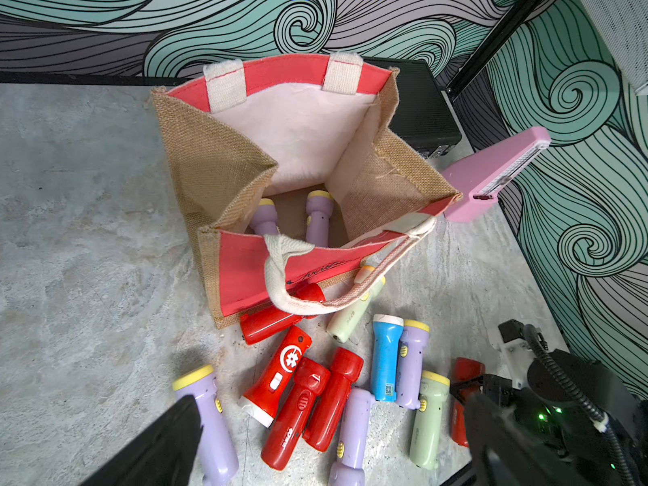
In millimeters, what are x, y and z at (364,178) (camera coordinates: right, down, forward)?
(51, -74, 338)

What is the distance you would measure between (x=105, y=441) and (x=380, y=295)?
40.2 cm

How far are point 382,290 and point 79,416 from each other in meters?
0.428

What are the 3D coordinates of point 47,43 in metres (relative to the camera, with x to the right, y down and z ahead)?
(-0.396, -0.268, 0.405)

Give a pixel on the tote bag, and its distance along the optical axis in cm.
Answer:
(217, 168), 27.2 cm

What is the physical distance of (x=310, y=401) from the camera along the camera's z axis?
0.352 metres

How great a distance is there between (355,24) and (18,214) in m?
0.611

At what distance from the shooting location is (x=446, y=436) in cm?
43.1

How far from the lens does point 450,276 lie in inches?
21.23

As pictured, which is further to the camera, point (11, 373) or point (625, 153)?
point (625, 153)

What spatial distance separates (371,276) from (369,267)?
15.3 centimetres

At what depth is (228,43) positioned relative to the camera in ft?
1.618

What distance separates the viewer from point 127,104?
0.444 m

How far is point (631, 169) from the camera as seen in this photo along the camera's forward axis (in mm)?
511

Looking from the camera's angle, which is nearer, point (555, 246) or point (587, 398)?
point (587, 398)

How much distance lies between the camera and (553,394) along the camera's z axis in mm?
272

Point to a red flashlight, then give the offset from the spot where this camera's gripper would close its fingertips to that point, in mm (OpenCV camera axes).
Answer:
[464, 373], offset (235, 155, 356)

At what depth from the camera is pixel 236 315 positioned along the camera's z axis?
1.266 feet

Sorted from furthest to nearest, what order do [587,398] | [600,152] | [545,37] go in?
[545,37]
[600,152]
[587,398]
